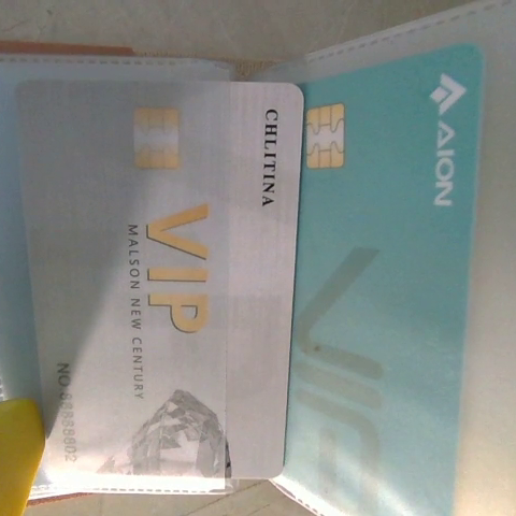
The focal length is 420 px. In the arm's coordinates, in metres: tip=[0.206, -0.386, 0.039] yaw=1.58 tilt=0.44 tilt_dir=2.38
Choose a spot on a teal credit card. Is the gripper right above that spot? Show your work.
Teal credit card: pixel (348, 370)
Going straight down, the gripper lands at: (224, 406)
Error right in the picture ≈ 0.020 m
Error up in the picture ≈ 0.014 m
Picture right, in the arm's axes = (cos(yaw), sin(yaw)) = (cos(1.58), sin(1.58)) = (-0.009, 1.000)
Picture up, in the arm's axes = (-sin(yaw), cos(yaw)) = (-1.000, -0.009)
Move = error right · picture right + error up · picture up = 0.020 · (-0.009, 1.000) + 0.014 · (-1.000, -0.009) = (-0.014, 0.020) m
Goal = tip + move = (0.206, -0.386) + (-0.014, 0.020) = (0.192, -0.366) m
Distance to move = √((-0.014)² + 0.020²) = 0.024 m
Lined up (within 0.02 m)? 0.024 ≥ 0.02, so no
